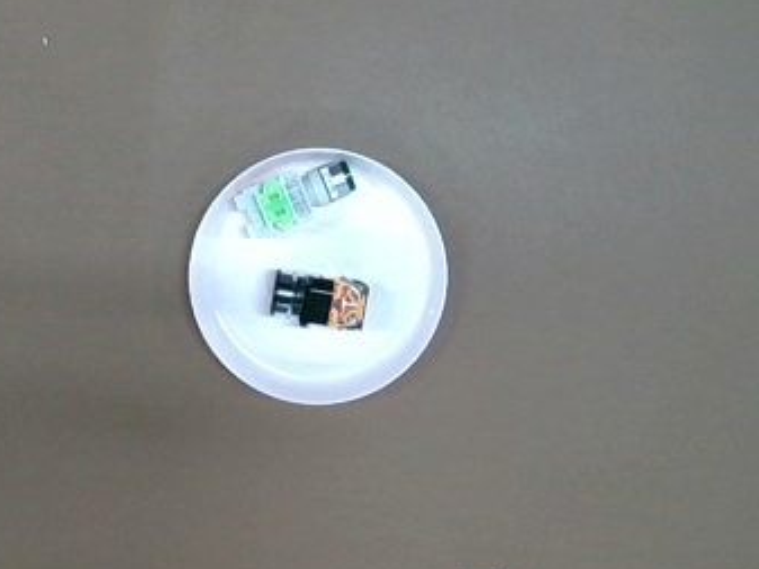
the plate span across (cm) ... 18.6
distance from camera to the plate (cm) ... 63.6
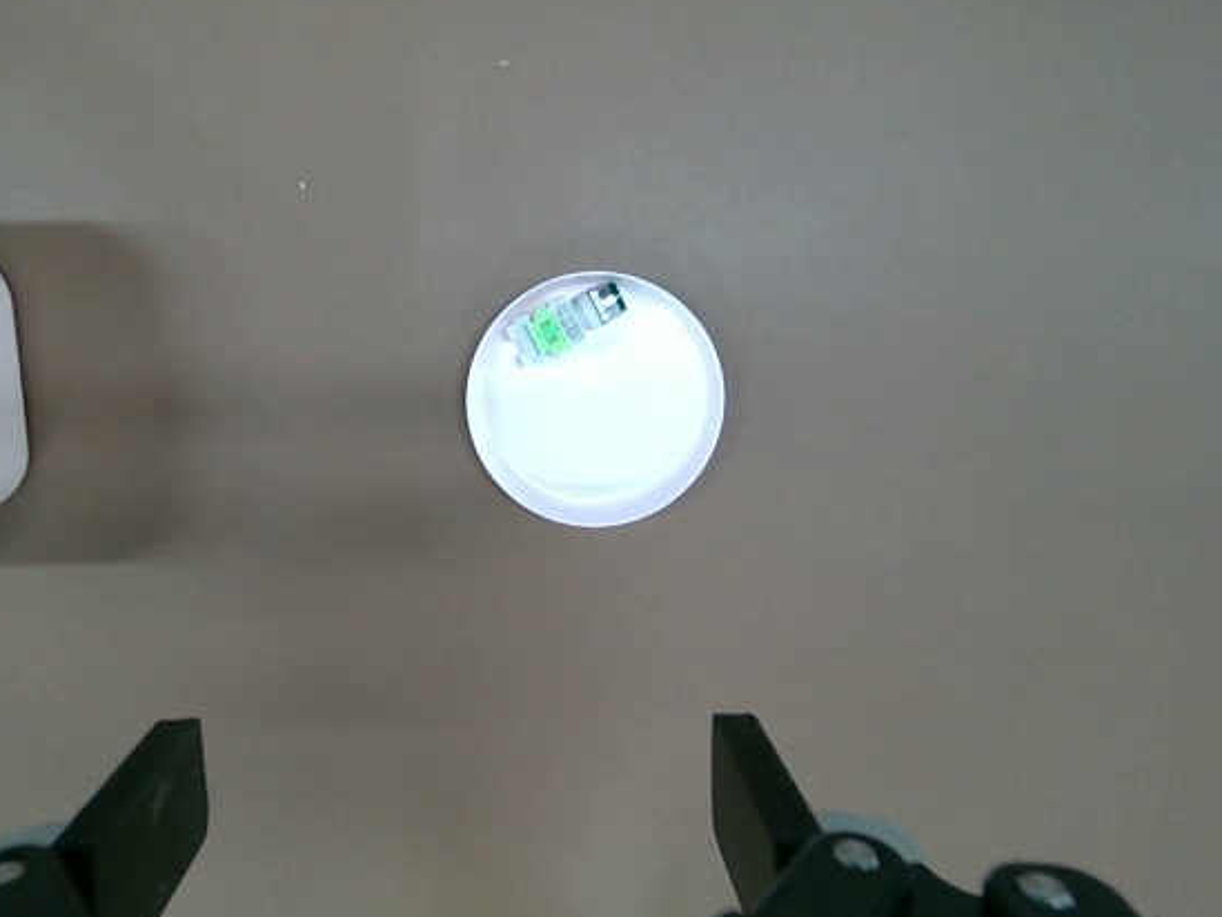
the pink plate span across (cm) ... 18.6
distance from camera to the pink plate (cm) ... 63.1
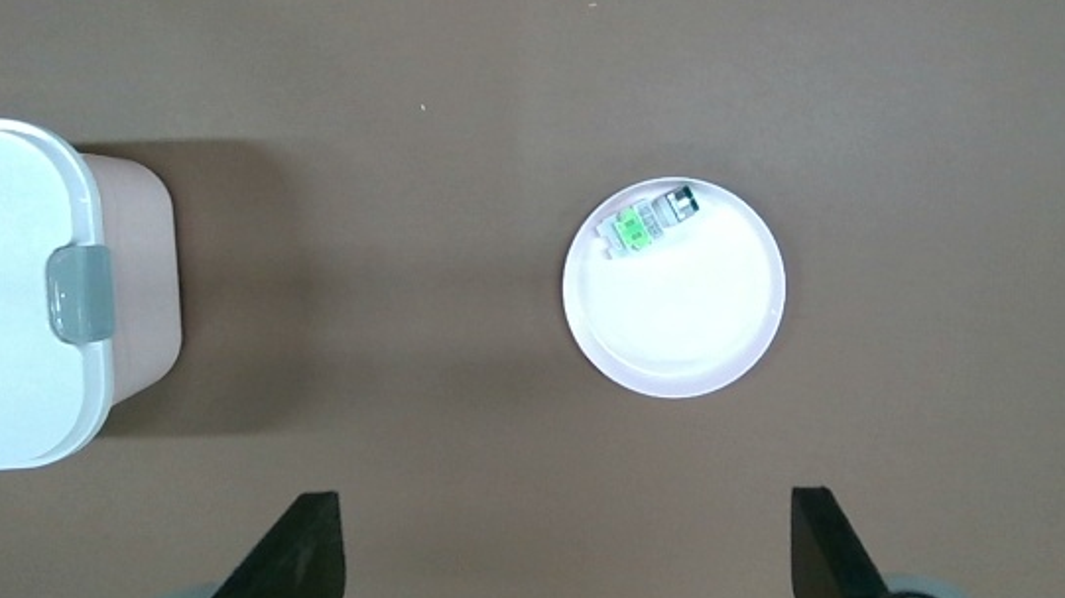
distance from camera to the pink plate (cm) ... 64.8
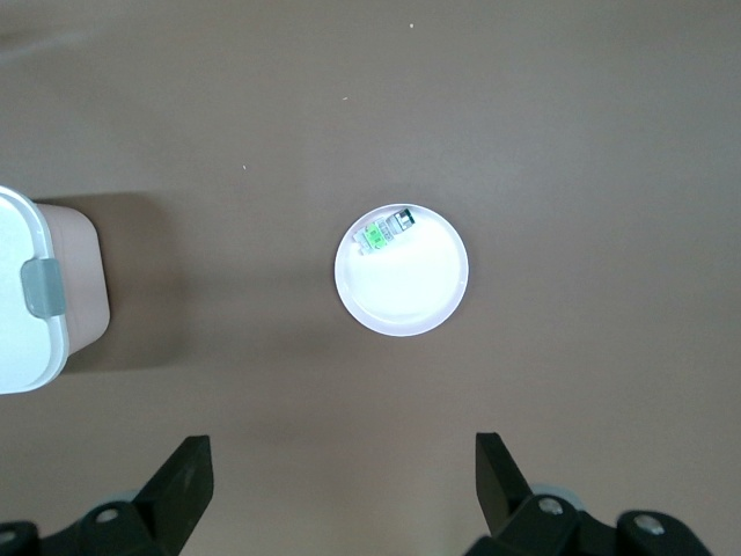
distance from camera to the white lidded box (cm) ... 50.3
